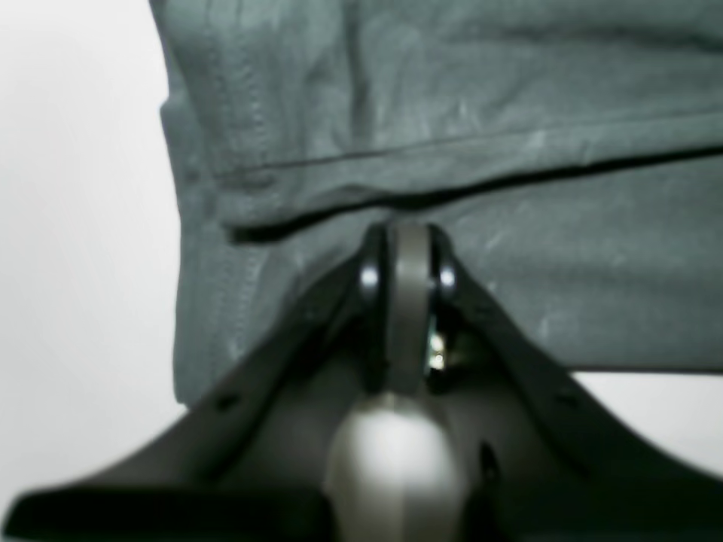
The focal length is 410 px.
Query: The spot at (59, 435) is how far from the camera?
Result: About 0.138m
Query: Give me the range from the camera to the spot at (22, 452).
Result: About 0.140m
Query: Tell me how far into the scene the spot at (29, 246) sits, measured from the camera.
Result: About 0.133m
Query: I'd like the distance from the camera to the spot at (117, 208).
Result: About 0.130m
